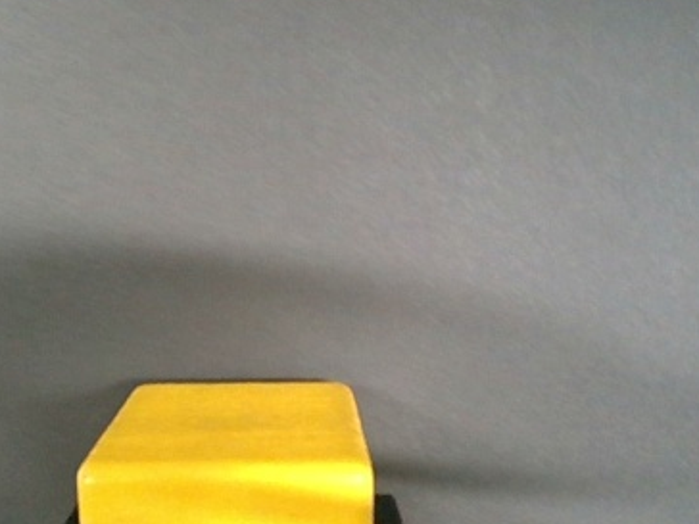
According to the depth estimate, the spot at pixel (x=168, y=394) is 163 millimetres from the camera.
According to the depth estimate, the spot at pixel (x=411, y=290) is 181 millimetres from the camera.
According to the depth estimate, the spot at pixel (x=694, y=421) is 192 millimetres from the camera.
